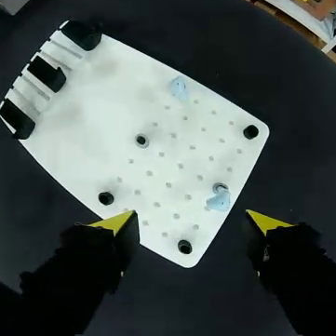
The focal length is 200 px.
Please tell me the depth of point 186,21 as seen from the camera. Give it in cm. About 19.5 centimetres
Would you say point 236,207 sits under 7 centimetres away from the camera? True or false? False
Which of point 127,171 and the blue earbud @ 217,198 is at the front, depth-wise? The blue earbud @ 217,198
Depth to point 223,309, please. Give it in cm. About 16.8 centimetres
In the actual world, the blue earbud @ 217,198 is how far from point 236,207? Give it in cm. About 4.8 centimetres
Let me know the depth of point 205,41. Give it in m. About 0.193 metres
